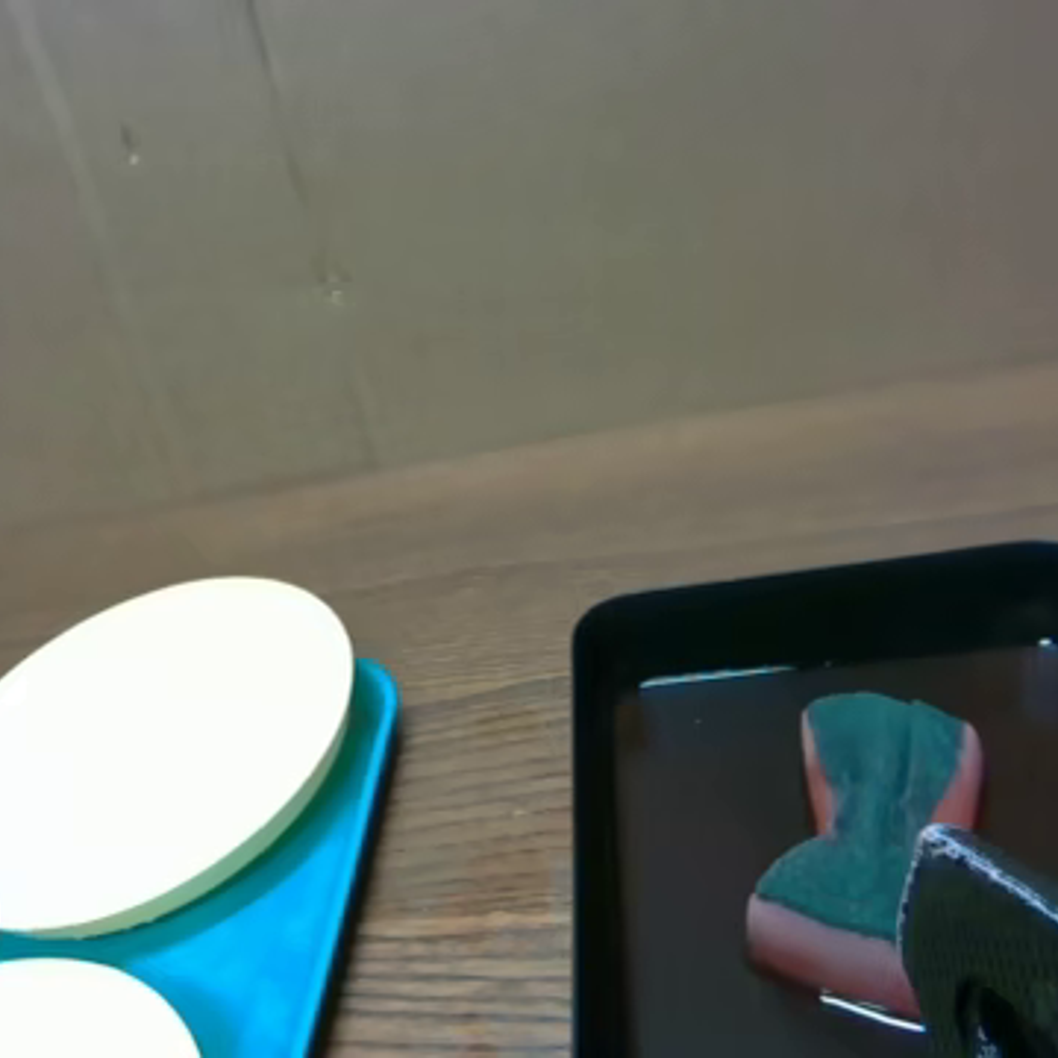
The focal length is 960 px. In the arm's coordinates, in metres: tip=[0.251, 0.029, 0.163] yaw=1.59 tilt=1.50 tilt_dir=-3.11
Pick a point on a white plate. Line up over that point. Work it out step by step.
White plate: pixel (127, 768)
Spot straight below the gripper: below the picture
Gap right in the picture ≈ -0.176 m
Gap up in the picture ≈ 0.235 m
Picture right, in the arm's axes = (cos(yaw), sin(yaw)) = (cos(1.59), sin(1.59)) = (-0.019, 1.000)
Picture up, in the arm's axes = (-sin(yaw), cos(yaw)) = (-1.000, -0.019)
Move = gap right * picture right + gap up * picture up = -0.176 * (-0.019, 1.000) + 0.235 * (-1.000, -0.019) = (-0.232, -0.180) m
Goal = tip + move = (0.251, 0.029) + (-0.232, -0.180) = (0.019, -0.151) m
Length of the move = sqrt((-0.232)^2 + (-0.180)^2) = 0.294 m
Already lined up (within 0.02 m)? 0.294 >= 0.02, so no
